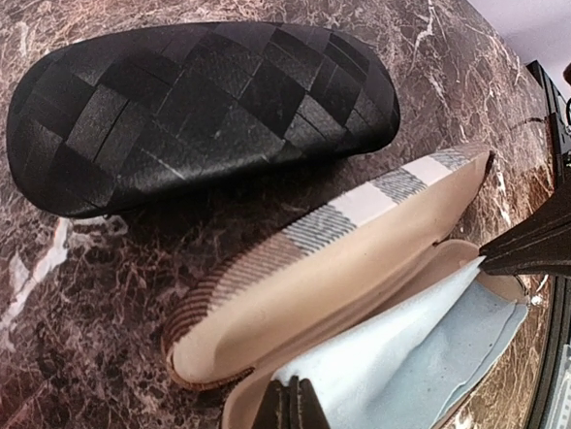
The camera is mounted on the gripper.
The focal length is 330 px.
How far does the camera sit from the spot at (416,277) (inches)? 6 inches
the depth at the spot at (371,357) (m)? 0.11 metres
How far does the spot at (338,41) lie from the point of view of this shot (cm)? 13 centimetres
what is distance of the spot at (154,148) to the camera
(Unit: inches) 4 inches
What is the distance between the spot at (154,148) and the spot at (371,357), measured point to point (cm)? 10 centimetres
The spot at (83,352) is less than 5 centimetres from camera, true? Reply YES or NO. NO
